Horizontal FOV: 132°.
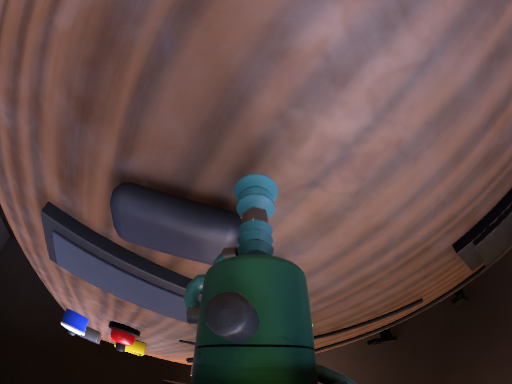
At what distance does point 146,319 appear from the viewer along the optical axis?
0.421 m

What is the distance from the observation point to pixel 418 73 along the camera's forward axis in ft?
0.334

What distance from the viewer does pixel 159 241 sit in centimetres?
16.0

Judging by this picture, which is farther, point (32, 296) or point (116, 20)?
point (32, 296)

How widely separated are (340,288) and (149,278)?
25.5 cm

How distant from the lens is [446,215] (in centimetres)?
18.8

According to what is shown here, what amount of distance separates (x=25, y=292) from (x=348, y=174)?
341.7 centimetres

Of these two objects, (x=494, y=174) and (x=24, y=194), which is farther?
(x=24, y=194)

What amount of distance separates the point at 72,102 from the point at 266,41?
0.139 meters

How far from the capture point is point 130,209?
0.141m

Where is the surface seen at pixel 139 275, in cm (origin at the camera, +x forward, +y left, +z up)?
(22.8, 13.9, -9.9)

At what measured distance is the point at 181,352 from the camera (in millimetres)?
759

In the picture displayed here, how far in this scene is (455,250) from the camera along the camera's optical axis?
0.220m

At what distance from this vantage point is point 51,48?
8.4cm

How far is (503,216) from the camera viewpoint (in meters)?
0.162

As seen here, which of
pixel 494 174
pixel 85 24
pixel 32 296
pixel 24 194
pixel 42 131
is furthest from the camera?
pixel 32 296

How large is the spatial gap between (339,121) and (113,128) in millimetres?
152

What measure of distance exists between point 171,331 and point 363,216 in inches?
21.75

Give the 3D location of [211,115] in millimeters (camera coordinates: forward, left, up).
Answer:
(128, 27, 46)

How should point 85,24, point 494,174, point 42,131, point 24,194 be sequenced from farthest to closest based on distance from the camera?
1. point 24,194
2. point 494,174
3. point 42,131
4. point 85,24

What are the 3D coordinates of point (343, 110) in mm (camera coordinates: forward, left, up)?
(124, -54, 50)

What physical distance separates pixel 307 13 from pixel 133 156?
146mm

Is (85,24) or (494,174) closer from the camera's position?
(85,24)
